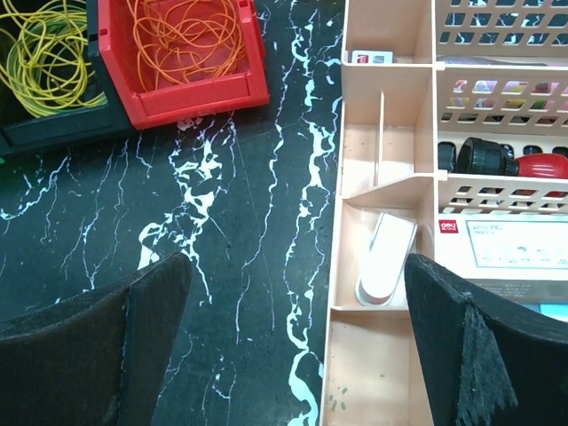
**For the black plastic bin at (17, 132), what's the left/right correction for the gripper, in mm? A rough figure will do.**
Left by 243 millimetres

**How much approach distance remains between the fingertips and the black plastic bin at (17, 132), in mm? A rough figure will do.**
183 millimetres

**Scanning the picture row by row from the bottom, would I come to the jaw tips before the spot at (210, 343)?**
No

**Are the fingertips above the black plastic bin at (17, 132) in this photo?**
No

